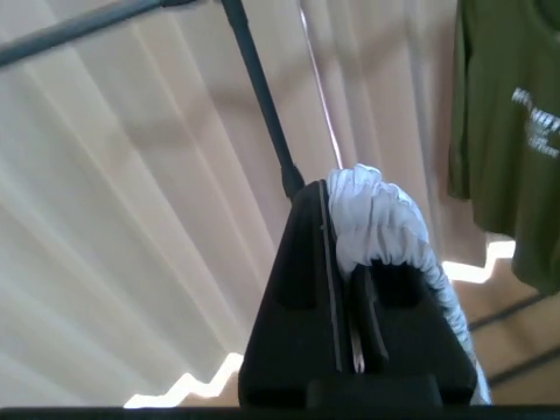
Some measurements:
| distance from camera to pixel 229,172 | 82.6 centimetres |
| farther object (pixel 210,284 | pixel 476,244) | pixel 476,244 |
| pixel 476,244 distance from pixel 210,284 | 85.2 centimetres |
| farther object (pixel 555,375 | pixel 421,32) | pixel 555,375 |
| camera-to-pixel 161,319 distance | 104.0 centimetres |
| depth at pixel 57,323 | 95.9 centimetres |
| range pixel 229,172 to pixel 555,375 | 105.1 centimetres |
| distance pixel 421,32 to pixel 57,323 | 106.9 centimetres |
